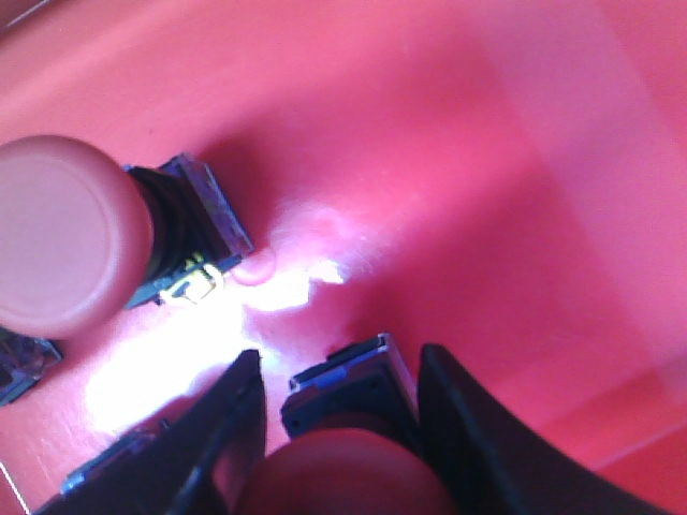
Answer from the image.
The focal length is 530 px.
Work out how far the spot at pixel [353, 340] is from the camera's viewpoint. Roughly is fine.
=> 17 centimeters
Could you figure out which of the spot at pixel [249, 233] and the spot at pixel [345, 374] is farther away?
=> the spot at pixel [249, 233]
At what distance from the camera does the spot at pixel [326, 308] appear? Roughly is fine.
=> 17 centimeters
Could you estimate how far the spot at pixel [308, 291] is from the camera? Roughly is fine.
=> 17 centimeters
